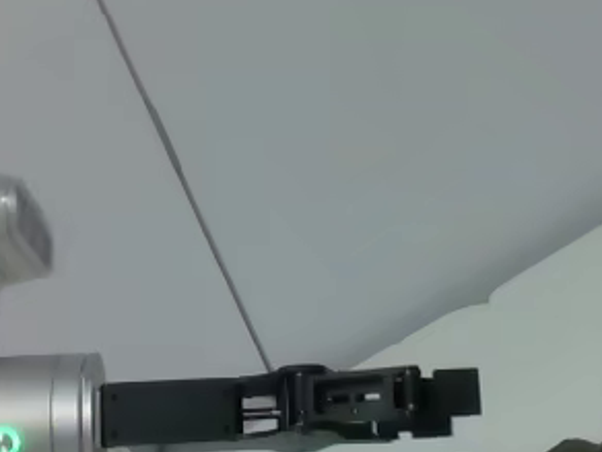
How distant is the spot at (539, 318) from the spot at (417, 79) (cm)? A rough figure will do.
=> 21 cm
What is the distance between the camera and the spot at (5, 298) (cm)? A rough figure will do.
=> 82 cm
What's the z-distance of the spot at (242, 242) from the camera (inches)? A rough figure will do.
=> 35 in
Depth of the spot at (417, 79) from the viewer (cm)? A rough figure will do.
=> 92 cm
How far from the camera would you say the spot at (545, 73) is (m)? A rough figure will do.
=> 0.96 m
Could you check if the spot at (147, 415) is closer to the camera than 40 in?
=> yes
